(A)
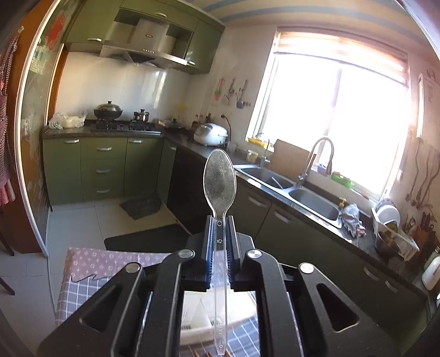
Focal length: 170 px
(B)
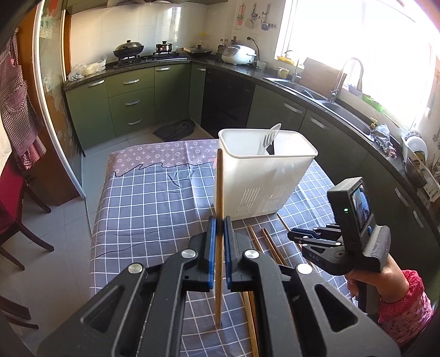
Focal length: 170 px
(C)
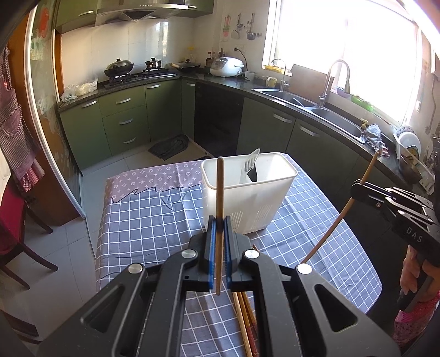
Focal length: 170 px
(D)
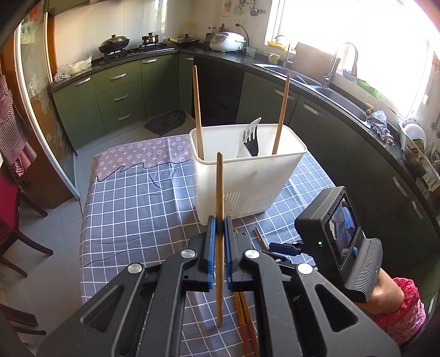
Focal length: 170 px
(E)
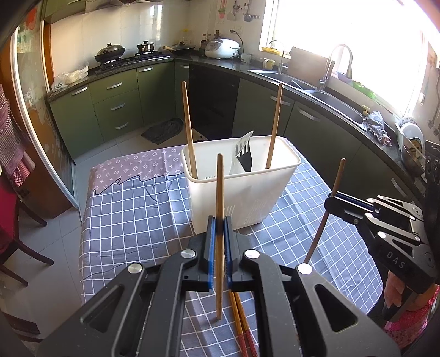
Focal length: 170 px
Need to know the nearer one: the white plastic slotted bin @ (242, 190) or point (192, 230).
The white plastic slotted bin @ (242, 190).

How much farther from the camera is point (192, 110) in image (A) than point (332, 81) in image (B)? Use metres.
1.10 m.

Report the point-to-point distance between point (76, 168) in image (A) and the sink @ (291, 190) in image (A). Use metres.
1.78 m.

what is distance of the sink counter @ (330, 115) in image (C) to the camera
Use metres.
0.95 m.

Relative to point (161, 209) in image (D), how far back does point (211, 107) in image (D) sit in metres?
1.07 m.

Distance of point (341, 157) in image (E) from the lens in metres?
0.67 m.

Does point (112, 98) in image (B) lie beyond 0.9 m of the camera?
Yes.

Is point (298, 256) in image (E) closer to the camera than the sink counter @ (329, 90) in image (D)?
Yes.

